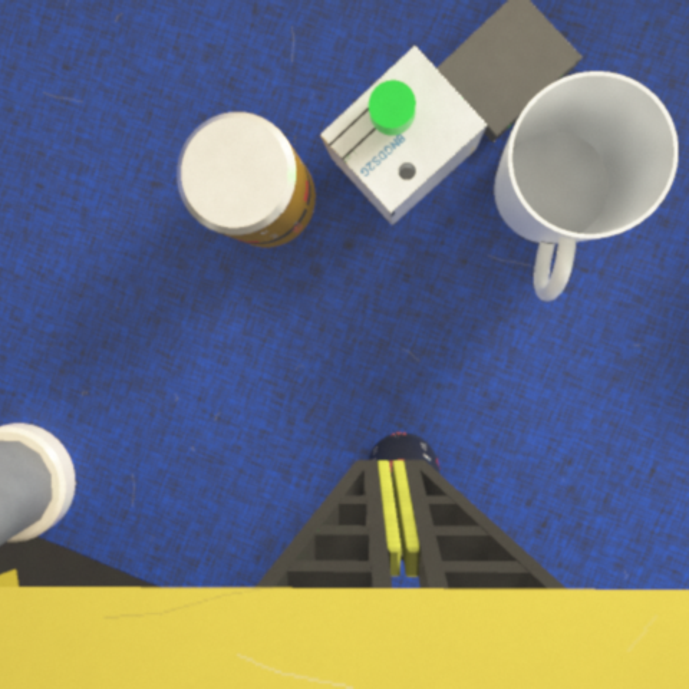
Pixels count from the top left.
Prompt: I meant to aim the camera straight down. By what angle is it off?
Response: Approx. 5 deg.

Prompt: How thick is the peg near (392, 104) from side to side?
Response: Approx. 2.9 cm.

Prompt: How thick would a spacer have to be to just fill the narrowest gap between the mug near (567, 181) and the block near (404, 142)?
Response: Approx. 1.6 cm.

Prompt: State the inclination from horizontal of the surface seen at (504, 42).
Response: Approx. 0 deg.

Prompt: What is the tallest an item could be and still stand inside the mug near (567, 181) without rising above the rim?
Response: Approx. 11.1 cm.

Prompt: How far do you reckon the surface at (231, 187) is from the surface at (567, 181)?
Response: Approx. 24.3 cm.

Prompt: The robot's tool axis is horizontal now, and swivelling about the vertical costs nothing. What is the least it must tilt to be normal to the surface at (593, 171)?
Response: Approx. 90 deg.

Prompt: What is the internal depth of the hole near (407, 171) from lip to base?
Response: Approx. 1.9 cm.

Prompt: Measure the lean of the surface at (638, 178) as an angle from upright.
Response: Approx. 3 deg.

